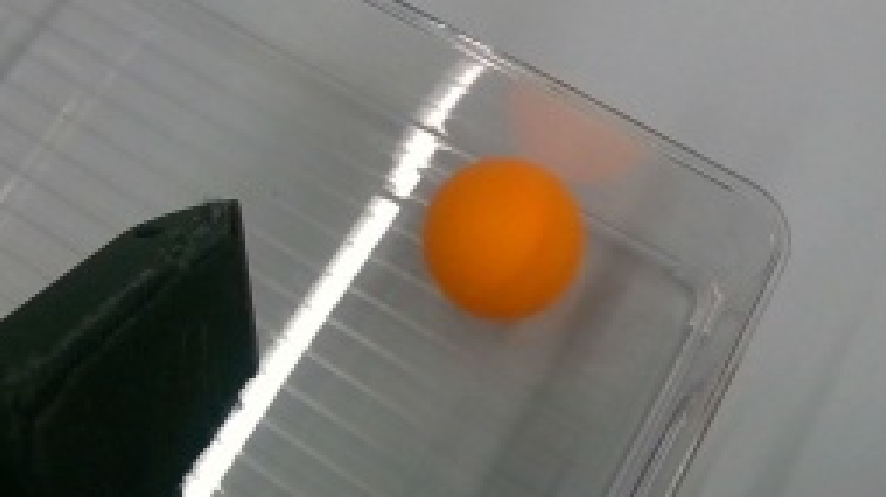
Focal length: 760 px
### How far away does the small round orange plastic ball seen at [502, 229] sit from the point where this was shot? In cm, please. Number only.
18.0

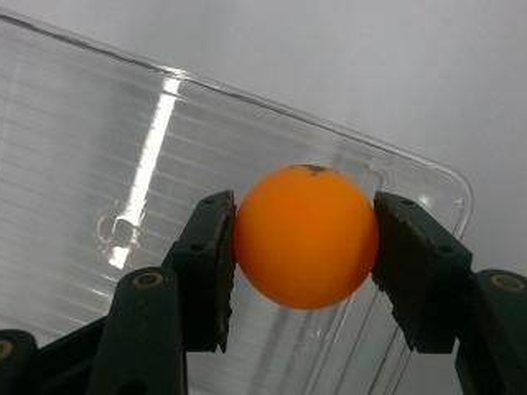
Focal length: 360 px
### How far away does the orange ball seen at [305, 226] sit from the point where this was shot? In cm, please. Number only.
7.7

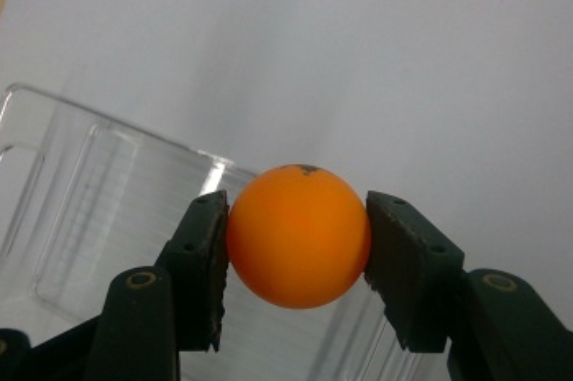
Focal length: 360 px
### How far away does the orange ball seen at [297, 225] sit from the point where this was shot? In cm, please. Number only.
7.7

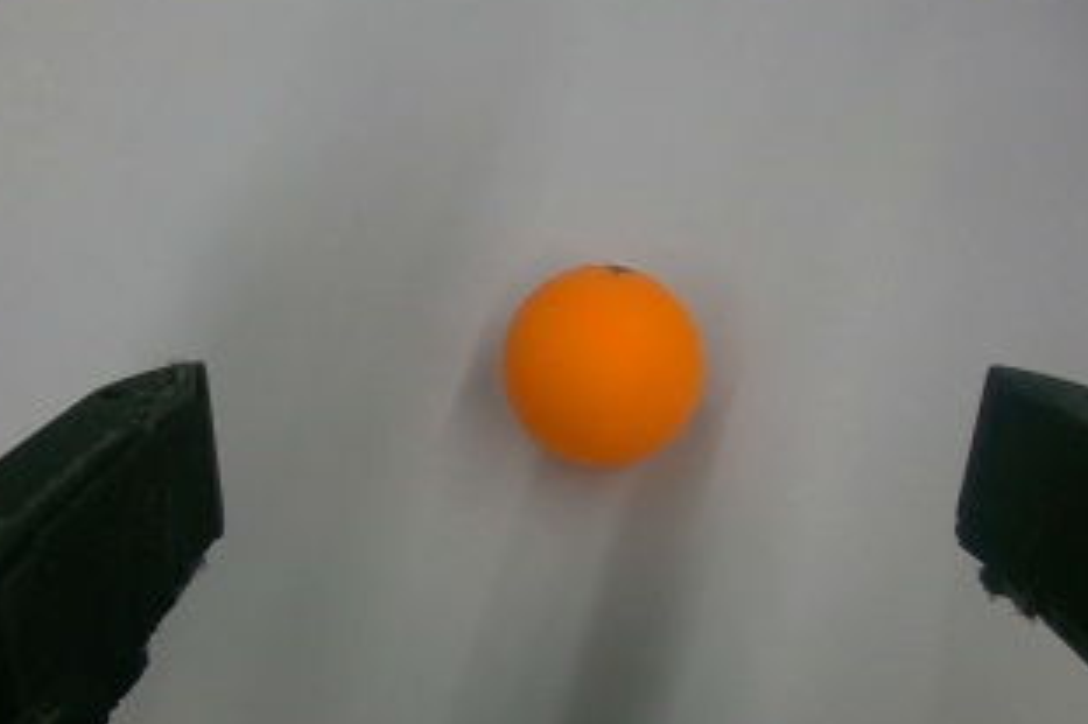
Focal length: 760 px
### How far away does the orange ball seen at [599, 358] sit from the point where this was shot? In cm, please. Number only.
14.2

